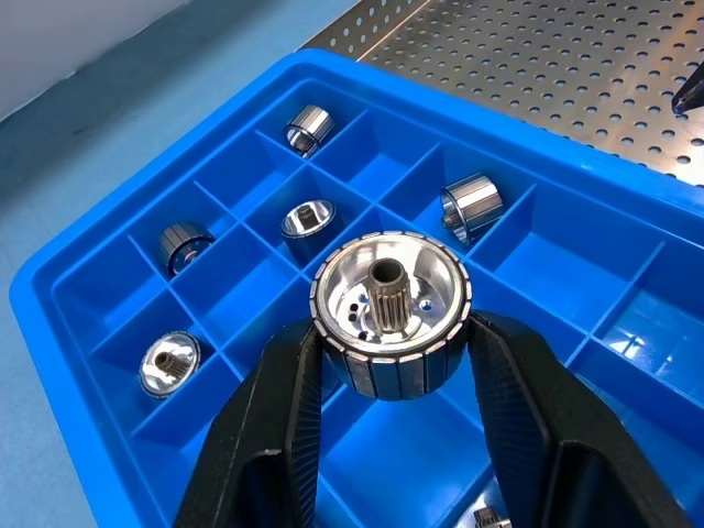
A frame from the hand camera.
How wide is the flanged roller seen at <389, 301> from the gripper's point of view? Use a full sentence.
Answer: To grasp the flanged roller seen at <389, 301>, the gripper must open about 3.6 cm.
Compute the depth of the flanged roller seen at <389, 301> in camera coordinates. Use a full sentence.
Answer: Looking through the camera, the flanged roller seen at <389, 301> is about 9.6 cm away.
